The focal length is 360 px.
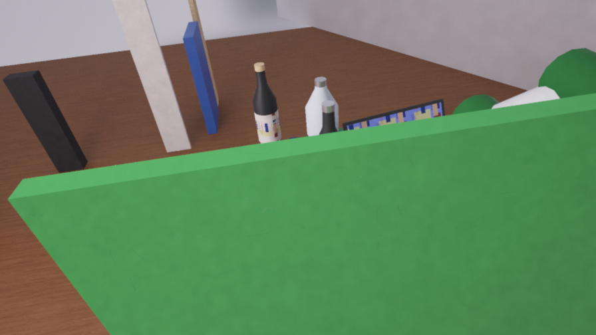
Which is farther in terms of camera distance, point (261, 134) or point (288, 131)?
point (288, 131)

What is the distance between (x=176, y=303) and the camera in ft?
0.989

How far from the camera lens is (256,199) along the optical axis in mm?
248

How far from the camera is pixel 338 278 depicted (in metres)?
0.315

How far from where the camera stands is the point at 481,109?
0.630 metres

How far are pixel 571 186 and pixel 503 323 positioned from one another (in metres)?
0.205

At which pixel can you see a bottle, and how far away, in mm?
(265, 108), 1110 mm

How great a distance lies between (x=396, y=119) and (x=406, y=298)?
73.3cm

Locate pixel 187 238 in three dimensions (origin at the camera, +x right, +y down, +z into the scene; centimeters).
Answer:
(-7.9, 5.1, 25.9)

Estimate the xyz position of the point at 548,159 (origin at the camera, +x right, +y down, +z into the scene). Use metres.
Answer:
(0.186, -0.006, 0.267)

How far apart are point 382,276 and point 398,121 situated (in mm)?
757

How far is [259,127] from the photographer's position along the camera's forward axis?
116.1 centimetres

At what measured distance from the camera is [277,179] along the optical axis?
0.240m

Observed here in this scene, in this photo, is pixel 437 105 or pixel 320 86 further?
pixel 437 105

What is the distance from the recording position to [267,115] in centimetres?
112.5

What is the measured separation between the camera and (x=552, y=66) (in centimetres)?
54.2

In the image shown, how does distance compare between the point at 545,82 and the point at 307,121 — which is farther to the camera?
the point at 307,121

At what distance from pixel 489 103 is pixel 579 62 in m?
0.143
